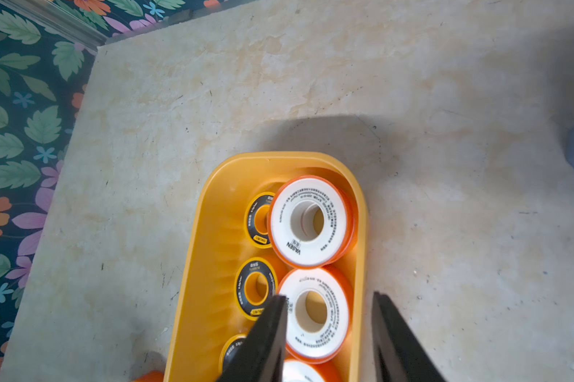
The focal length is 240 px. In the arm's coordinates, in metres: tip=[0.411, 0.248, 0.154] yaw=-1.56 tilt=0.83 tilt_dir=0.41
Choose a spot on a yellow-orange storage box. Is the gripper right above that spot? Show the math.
Yellow-orange storage box: pixel (196, 266)
Where the gripper would land: (362, 284)
Error right in the picture ≈ -0.157 m
Error up in the picture ≈ 0.004 m
Picture right, in the arm's axes = (cos(yaw), sin(yaw)) = (cos(-1.56), sin(-1.56)) = (0.011, -1.000)
Picture up, in the arm's axes = (-sin(yaw), cos(yaw)) = (1.000, 0.011)
Move = error right × picture right + error up × picture up = -0.157 × (0.011, -1.000) + 0.004 × (1.000, 0.011) = (0.002, 0.157) m
New position = tip + move = (0.411, 0.248) + (0.002, 0.157) = (0.413, 0.405) m
Length of the move = √(0.002² + 0.157²) = 0.157 m
Lined up (within 0.02 m)? 0.157 ≥ 0.02, so no
